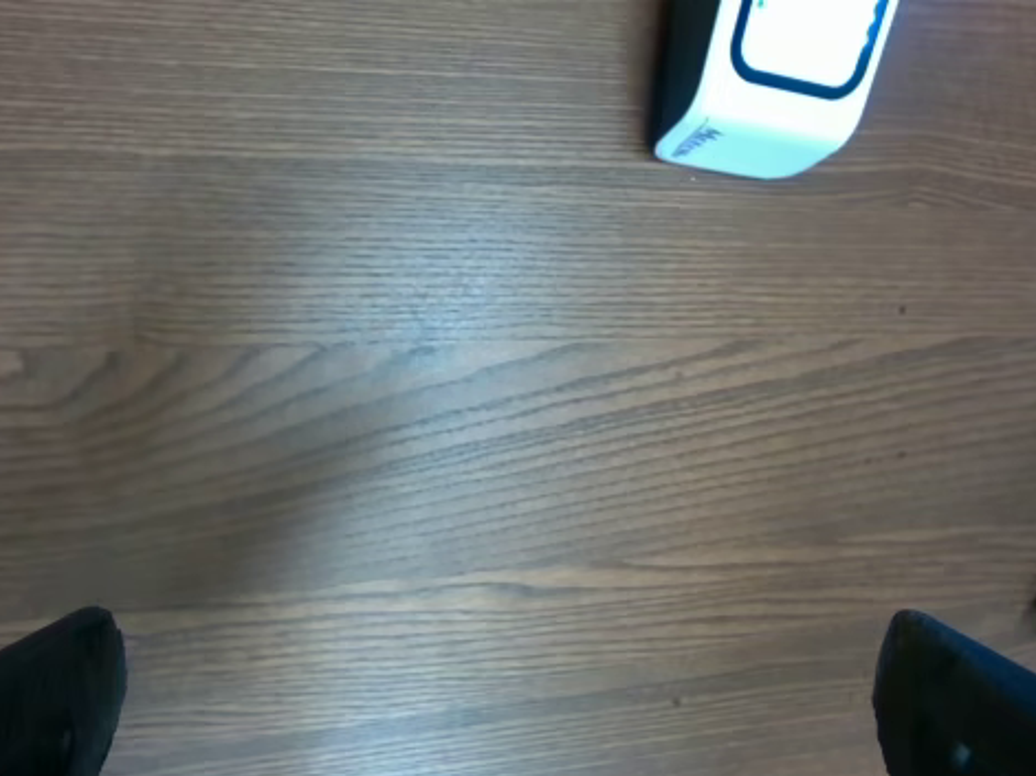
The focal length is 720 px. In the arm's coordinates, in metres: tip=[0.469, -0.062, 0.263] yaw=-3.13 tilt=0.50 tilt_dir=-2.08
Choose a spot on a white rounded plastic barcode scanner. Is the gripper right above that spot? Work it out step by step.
White rounded plastic barcode scanner: pixel (773, 58)
Spot straight below the gripper: (346, 449)
Offset right in the picture ≈ 0.185 m
Offset up in the picture ≈ 0.183 m
Picture right, in the arm's axes = (cos(yaw), sin(yaw)) = (cos(-3.13), sin(-3.13)) = (-1.000, -0.012)
Picture up, in the arm's axes = (-sin(yaw), cos(yaw)) = (0.012, -1.000)
Move = offset right × picture right + offset up × picture up = 0.185 × (-1.000, -0.012) + 0.183 × (0.012, -1.000) = (-0.183, -0.185) m
Target = tip + move = (0.469, -0.062) + (-0.183, -0.185) = (0.286, -0.247) m
Length of the move = √((-0.183)² + (-0.185)²) = 0.260 m
Lined up (within 0.02 m)? 0.260 ≥ 0.02, so no
